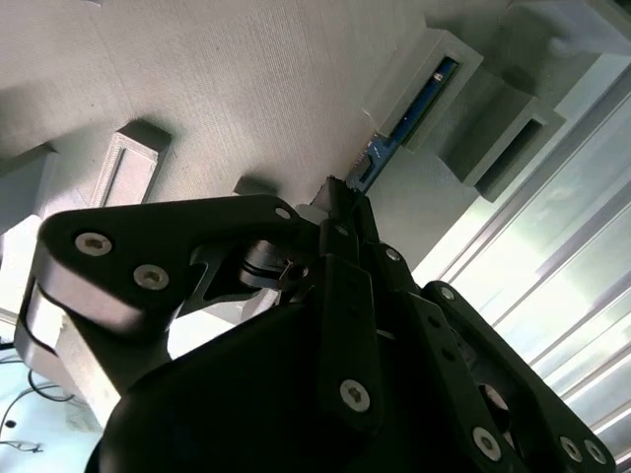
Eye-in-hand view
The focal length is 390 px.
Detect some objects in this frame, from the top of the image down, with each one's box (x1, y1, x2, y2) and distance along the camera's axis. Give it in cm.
1. gray slotted block: [364, 29, 483, 150]; 12.3 cm
2. gray slotted block: [443, 83, 565, 201]; 12.5 cm
3. gray slotted block: [91, 121, 172, 207]; 14.4 cm

